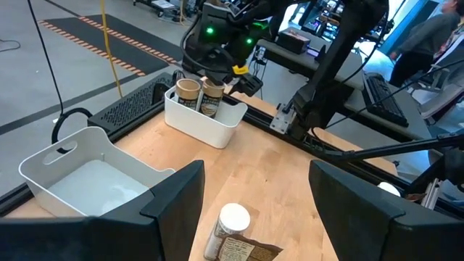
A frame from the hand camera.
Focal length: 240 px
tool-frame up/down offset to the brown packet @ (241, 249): down: 7.9 inches
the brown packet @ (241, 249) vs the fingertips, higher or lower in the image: lower
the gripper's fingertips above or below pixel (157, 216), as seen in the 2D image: above
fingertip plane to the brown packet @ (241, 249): 5.9 inches
